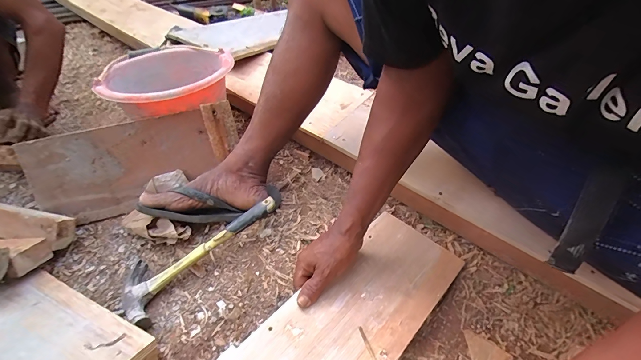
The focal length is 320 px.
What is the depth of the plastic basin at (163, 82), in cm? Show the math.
Endpoints: (91, 90), (234, 63)
Physical span ≈ 33.9 cm
Span in the image = √((234 − 91)² + (90 − 63)²) = 146 px
Depth = focal length × physical span ÷ span in the image = 320 × 33.9 ÷ 146 = 74.3 cm
